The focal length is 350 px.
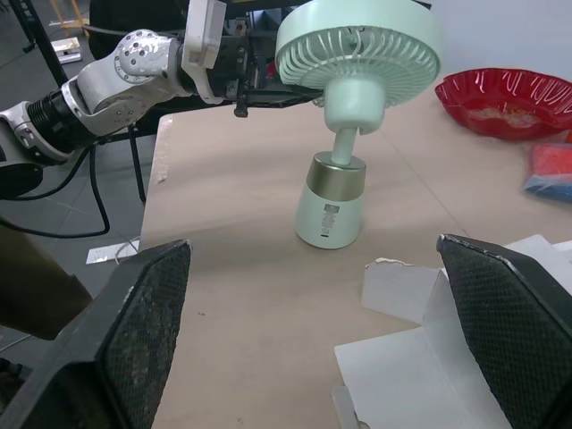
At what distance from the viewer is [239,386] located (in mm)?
288

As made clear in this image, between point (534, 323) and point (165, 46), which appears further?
point (165, 46)

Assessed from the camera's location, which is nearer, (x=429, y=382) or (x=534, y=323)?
(x=534, y=323)

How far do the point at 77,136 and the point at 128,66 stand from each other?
8.8 centimetres

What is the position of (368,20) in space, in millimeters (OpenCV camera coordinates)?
(53, -128, 229)

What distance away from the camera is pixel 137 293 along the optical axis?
6.7 cm

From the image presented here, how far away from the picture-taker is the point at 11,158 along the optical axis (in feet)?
1.015

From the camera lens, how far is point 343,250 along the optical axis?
0.392 m

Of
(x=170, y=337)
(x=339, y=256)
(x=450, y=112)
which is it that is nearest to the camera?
(x=170, y=337)

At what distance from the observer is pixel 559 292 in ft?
0.213

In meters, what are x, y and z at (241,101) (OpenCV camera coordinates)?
(-0.042, -0.102, 0.316)

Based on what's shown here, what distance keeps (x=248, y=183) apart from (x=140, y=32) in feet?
0.770

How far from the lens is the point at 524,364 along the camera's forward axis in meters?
0.066

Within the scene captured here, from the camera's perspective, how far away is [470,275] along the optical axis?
0.085 metres

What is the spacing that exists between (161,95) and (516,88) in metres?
0.602

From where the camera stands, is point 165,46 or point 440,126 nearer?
point 165,46

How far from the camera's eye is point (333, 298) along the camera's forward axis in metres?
0.347

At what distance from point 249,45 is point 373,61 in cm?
10.9

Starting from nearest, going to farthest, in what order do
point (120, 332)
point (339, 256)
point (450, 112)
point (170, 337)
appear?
point (120, 332) < point (170, 337) < point (339, 256) < point (450, 112)

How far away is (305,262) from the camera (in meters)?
0.384

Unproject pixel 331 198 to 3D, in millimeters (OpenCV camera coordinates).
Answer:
(44, -16, 354)

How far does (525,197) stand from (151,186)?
0.502 meters

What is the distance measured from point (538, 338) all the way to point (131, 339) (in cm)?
7.3
